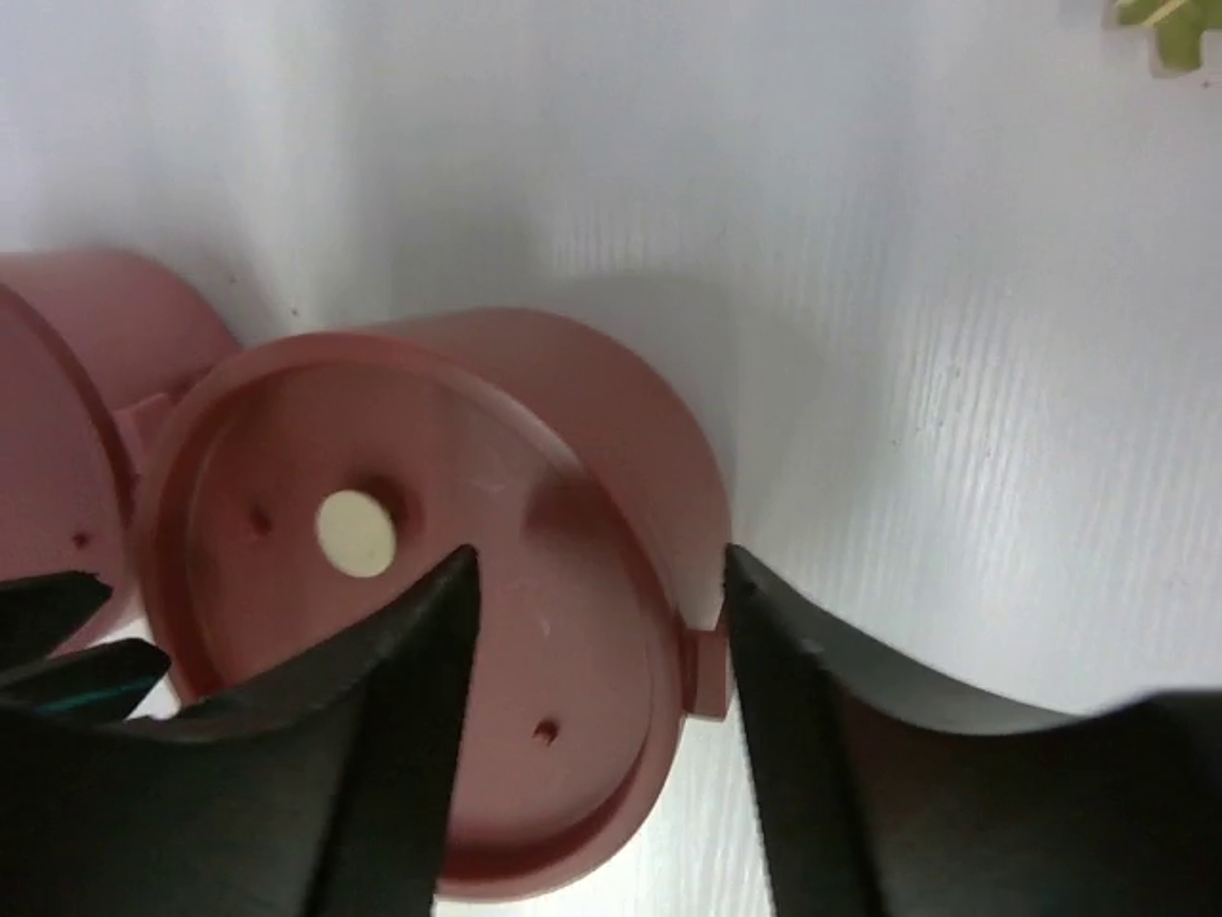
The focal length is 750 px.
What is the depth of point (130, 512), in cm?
23.5
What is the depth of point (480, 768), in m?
0.19
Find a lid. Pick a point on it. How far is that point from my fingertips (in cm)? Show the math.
Where the fingertips would meet: at (597, 565), depth ≈ 14.9 cm
Lid: at (329, 463), depth ≈ 17.0 cm
Forward = object depth − fingertip depth = 17.0 − 14.9 = 2.1 cm
Right of the fingertips ≈ -6.2 cm
Down from the fingertips ≈ -2.0 cm
Distance = √(forward² + right² + down²) = √(2.1² + (-6.2)² + (-2.0)²) = 6.8 cm
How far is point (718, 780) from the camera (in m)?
0.27
